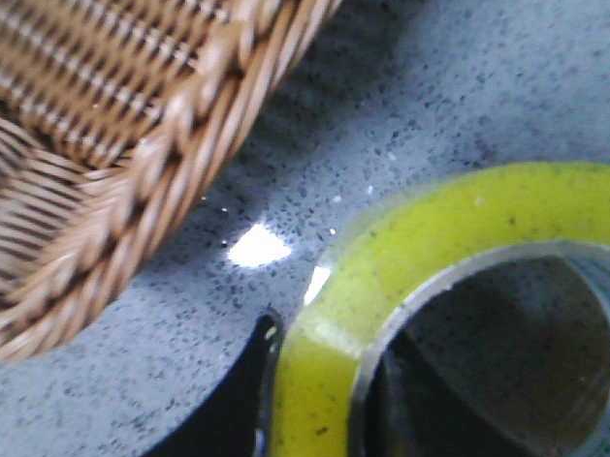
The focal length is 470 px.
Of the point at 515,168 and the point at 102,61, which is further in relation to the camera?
the point at 102,61

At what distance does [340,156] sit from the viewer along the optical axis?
17.0 centimetres

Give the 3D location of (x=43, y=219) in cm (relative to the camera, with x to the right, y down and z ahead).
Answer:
(-7.9, -0.3, 14.6)

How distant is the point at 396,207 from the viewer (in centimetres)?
10.0

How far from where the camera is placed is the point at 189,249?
17.8 cm

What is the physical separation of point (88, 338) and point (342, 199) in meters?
0.111

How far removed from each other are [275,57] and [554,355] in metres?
0.131

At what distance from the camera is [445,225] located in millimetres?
93

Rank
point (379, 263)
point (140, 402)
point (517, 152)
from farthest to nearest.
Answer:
point (140, 402) → point (517, 152) → point (379, 263)

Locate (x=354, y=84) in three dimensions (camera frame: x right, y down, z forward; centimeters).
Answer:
(1.8, -5.1, 16.8)

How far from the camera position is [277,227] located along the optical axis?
0.571 ft

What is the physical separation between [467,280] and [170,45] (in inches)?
5.16

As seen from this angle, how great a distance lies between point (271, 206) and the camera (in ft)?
0.570

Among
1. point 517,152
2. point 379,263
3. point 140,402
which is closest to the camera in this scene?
point 379,263

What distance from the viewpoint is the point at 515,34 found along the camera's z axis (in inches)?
6.34

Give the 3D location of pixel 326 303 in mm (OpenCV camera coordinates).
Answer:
(4, 15, 96)

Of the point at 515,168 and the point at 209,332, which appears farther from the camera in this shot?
the point at 209,332

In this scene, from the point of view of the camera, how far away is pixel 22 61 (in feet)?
0.554

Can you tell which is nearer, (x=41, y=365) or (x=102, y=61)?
(x=102, y=61)

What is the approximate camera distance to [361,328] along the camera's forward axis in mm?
93

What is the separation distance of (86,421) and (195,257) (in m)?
0.078

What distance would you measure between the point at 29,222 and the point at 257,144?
0.076 meters

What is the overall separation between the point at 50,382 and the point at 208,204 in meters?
0.094
